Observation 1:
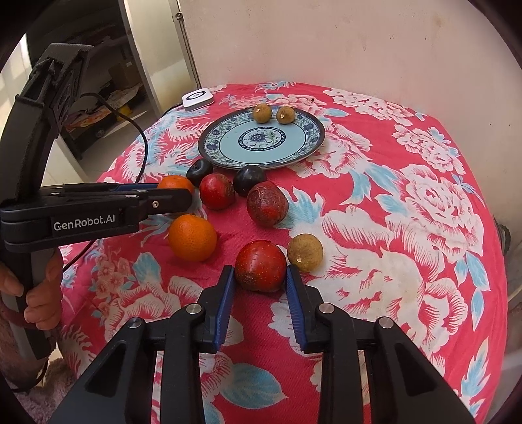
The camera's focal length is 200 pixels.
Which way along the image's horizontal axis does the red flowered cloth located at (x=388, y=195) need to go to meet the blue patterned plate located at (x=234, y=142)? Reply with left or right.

left

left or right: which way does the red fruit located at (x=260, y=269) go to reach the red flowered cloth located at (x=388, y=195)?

right

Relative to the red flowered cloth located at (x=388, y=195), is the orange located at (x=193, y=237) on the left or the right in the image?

left

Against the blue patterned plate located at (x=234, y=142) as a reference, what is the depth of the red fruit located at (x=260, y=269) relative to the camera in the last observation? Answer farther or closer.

closer

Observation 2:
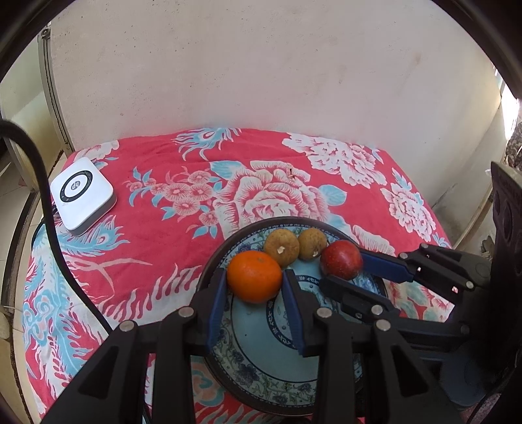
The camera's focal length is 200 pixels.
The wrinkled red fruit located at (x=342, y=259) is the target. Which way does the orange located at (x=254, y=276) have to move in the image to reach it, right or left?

right

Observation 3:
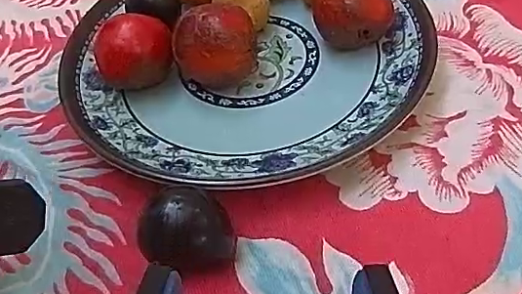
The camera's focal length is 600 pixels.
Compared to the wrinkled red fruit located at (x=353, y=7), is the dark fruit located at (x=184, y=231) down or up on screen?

down

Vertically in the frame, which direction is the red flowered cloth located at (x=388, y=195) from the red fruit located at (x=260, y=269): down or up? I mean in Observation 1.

up

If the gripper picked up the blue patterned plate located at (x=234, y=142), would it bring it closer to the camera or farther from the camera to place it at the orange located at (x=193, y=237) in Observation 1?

closer

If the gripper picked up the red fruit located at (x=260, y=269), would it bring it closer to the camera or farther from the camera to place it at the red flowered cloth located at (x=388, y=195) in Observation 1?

farther

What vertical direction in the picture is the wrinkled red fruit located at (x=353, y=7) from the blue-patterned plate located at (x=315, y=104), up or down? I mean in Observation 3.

up

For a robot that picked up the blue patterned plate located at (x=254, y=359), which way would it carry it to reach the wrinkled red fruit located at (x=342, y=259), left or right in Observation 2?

right

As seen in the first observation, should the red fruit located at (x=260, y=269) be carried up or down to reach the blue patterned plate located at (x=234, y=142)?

up

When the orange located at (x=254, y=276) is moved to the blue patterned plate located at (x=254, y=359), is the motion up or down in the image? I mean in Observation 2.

down

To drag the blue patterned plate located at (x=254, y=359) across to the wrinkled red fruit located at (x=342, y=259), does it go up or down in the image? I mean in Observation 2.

up

